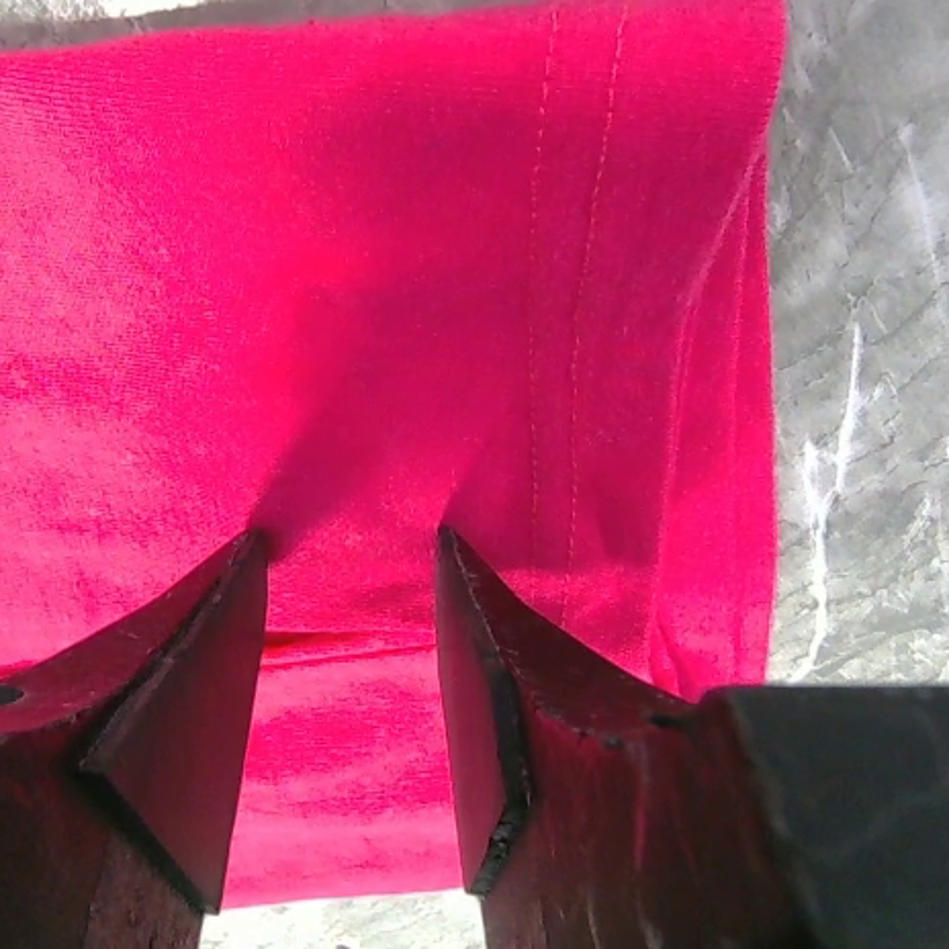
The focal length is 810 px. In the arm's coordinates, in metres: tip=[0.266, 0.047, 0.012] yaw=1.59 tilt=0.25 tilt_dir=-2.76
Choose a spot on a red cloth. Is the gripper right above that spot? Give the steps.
Red cloth: at (66, 313)
Spot straight below the gripper: (348, 549)
Error right in the image ≈ -0.044 m
Error up in the image ≈ 0.047 m
Image right, in the arm's axes = (cos(yaw), sin(yaw)) = (cos(1.59), sin(1.59)) = (-0.019, 1.000)
Image up, in the arm's axes = (-sin(yaw), cos(yaw)) = (-1.000, -0.019)
Move = error right × image right + error up × image up = -0.044 × (-0.019, 1.000) + 0.047 × (-1.000, -0.019) = (-0.046, -0.045) m
Goal = tip + move = (0.266, 0.047) + (-0.046, -0.045) = (0.220, 0.002) m
Distance to move = √((-0.046)² + (-0.045)²) = 0.064 m
Lined up (within 0.02 m)? 0.064 ≥ 0.02, so no
